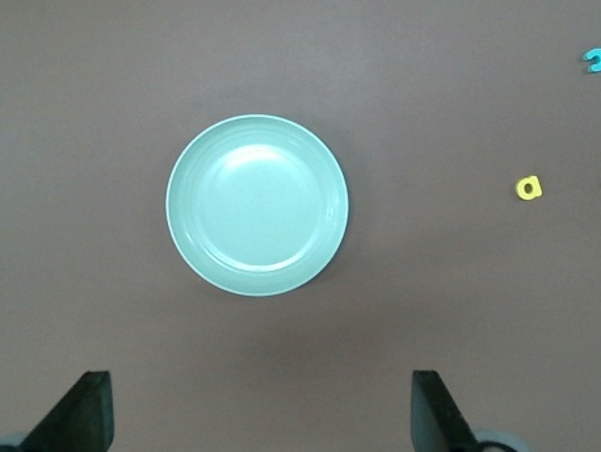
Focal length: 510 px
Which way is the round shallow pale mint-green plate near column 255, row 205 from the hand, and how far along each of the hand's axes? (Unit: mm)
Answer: Left: 35 mm, up: 9 mm and forward: 406 mm
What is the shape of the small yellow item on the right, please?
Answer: Like a lowercase letter a
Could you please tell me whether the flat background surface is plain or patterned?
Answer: Plain
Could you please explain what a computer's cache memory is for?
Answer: Cache memory keeps frequently used data close to the processor so it can be accessed more quickly.
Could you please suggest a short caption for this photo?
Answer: Mint-green plate between gripper jaws and small letters
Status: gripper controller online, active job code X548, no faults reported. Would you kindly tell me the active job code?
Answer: X548
